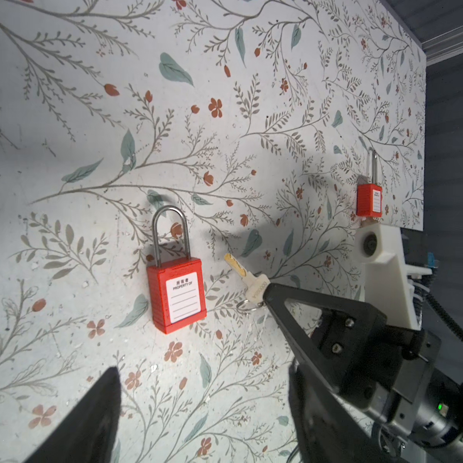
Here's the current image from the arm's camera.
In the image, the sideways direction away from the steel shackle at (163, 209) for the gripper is right.
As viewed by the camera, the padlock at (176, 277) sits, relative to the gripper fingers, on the left.
